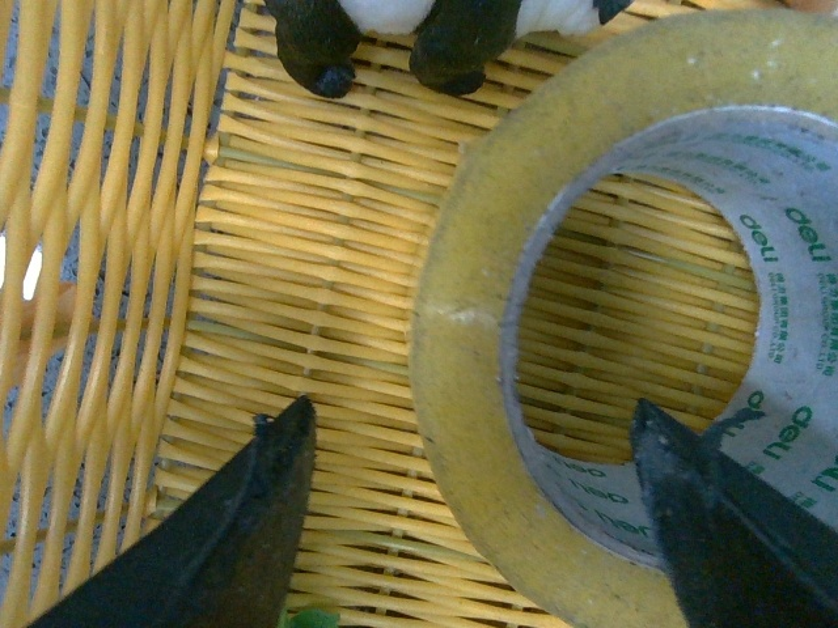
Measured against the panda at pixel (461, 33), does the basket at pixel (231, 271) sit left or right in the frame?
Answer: Left
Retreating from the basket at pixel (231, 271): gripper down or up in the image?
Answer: Down
